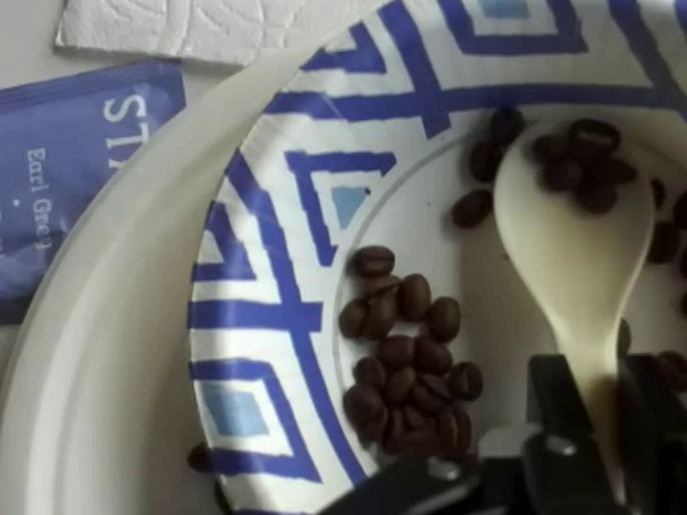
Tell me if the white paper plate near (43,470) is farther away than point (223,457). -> Yes
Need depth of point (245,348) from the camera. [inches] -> I'd estimate 7.0in.
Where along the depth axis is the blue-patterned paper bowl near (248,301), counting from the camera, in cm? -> Maybe 18.0cm.
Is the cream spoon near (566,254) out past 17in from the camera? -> No
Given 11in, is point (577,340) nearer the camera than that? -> Yes
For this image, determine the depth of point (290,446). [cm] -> Maybe 17.5cm.
